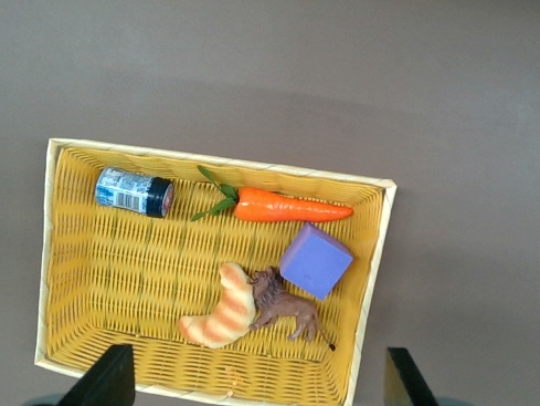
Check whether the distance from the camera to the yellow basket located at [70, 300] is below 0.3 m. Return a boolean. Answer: false
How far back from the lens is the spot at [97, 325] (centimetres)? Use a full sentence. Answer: The range from the camera to the spot at [97, 325] is 57.9 cm.
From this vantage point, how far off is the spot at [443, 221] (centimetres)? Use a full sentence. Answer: The distance from the camera to the spot at [443, 221] is 53.2 cm.
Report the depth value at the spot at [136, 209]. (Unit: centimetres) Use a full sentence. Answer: Along the camera's viewing axis, the spot at [136, 209] is 50.5 cm out.
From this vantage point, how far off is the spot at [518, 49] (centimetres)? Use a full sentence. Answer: Looking through the camera, the spot at [518, 49] is about 49.8 cm away.
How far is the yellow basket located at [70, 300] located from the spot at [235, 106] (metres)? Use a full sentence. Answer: The distance separating the yellow basket located at [70, 300] and the spot at [235, 106] is roughly 0.322 m.
